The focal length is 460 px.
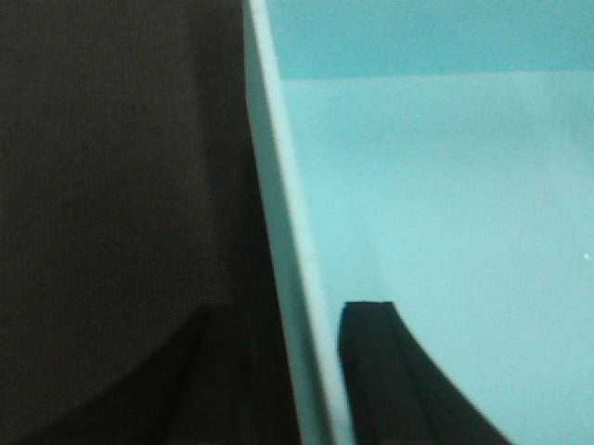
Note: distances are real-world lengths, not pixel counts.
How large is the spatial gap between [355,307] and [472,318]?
136 mm

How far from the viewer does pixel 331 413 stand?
0.089 metres

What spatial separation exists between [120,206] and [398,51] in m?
0.149

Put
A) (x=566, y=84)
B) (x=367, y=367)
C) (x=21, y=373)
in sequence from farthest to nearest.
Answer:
(x=566, y=84) > (x=21, y=373) > (x=367, y=367)

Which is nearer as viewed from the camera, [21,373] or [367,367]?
[367,367]

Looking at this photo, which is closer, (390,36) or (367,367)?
(367,367)

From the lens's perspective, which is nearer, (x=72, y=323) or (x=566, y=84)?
(x=72, y=323)

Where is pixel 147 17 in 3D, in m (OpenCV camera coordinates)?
(-0.074, -0.099, 0.259)

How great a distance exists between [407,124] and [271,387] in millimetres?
139

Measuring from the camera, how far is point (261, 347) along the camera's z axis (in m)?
0.205

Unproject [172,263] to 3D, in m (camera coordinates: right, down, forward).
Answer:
(-0.049, 0.027, 0.209)

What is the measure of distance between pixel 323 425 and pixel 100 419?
0.163 feet

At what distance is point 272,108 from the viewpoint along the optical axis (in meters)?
0.125

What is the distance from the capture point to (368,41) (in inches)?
8.56

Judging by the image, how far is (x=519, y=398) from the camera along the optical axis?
0.663 ft

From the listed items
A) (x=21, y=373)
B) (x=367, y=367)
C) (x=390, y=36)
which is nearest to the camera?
(x=367, y=367)

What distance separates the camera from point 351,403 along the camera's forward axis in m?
0.083

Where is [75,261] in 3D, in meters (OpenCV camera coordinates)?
(-0.090, 0.026, 0.207)

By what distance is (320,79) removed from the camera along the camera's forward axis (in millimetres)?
240

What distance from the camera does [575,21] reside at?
0.767ft

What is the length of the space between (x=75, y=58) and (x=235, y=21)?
0.282ft

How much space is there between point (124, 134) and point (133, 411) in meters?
0.185

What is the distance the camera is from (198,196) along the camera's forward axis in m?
0.226
